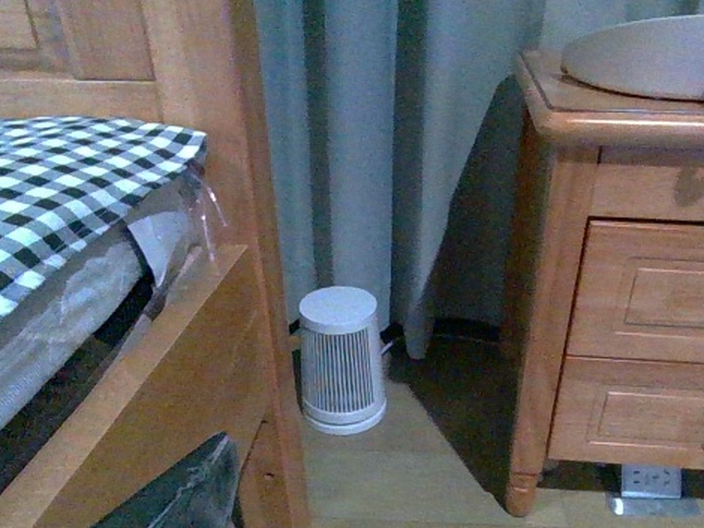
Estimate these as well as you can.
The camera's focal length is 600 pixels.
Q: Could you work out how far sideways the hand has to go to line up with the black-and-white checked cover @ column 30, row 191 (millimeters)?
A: Left by 208 mm.
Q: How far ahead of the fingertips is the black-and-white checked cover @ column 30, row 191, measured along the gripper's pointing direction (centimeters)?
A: ~22.2 cm.
